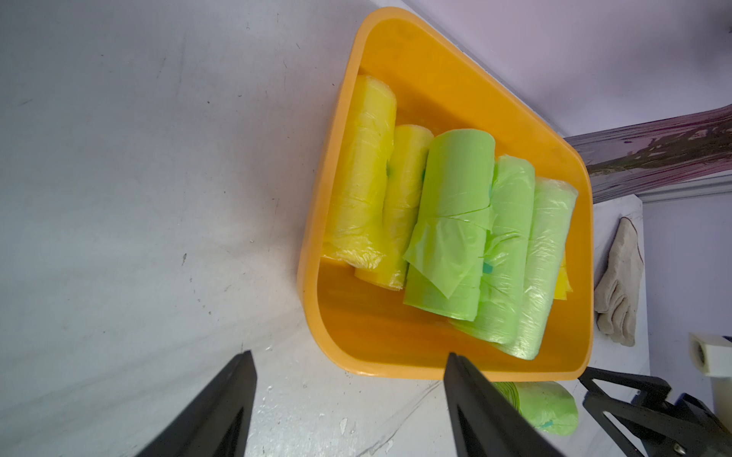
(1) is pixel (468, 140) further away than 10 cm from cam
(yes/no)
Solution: Yes.
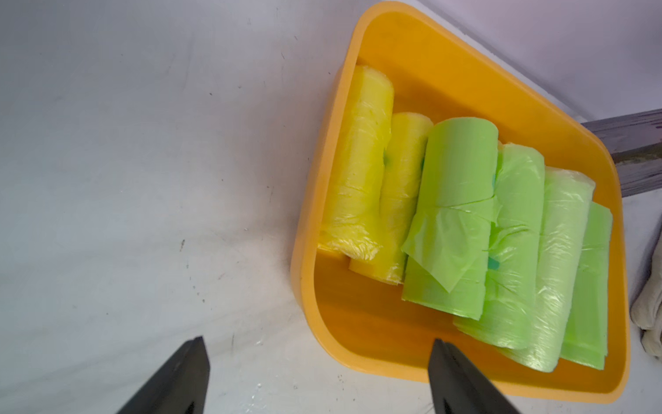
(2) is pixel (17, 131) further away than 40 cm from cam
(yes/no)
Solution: No.
